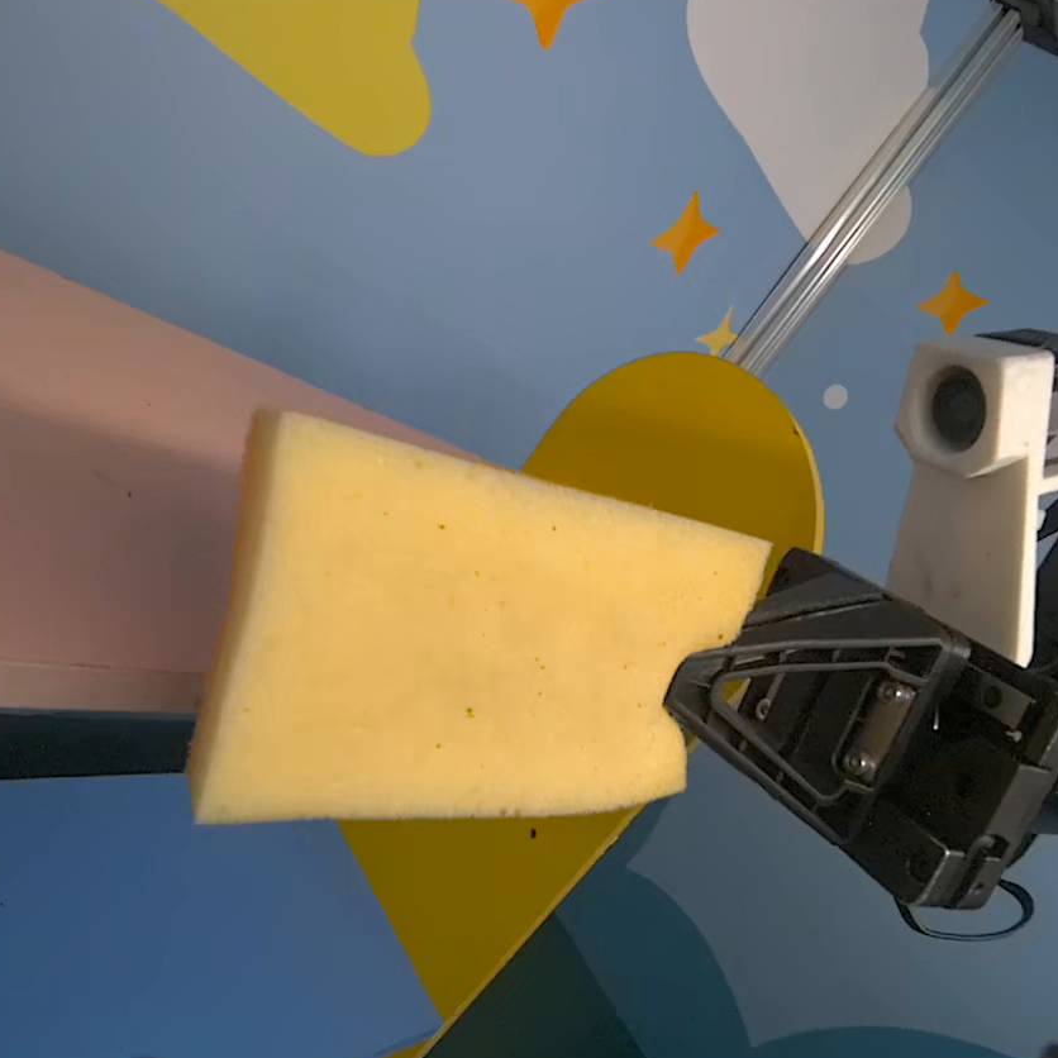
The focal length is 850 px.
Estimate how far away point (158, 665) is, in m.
0.191
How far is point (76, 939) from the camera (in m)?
0.415
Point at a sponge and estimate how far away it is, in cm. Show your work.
Pixel: (468, 618)
Opposite edges: (449, 816), (513, 473)
Span in pixels = sqrt((513 - 449)**2 + (816 - 473)**2) = 349 px
True span ~ 6.7 cm
Distance = focal length * true span / span in pixels = 850 * 6.7 / 349 = 16.3 cm
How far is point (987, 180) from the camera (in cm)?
84.8
